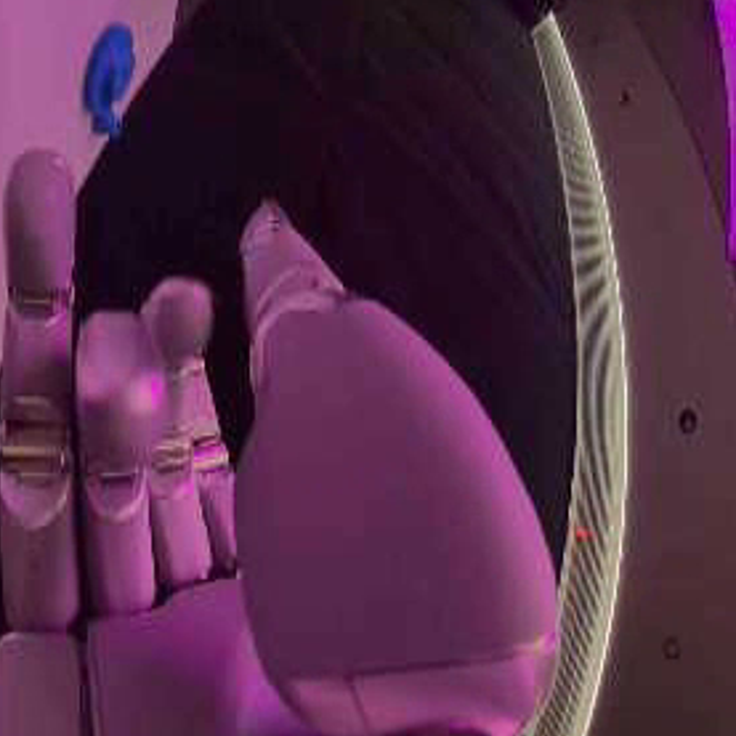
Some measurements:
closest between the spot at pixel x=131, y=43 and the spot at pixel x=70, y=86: The spot at pixel x=70, y=86.
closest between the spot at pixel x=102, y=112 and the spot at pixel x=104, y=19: The spot at pixel x=104, y=19.
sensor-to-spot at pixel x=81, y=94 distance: 17 cm.
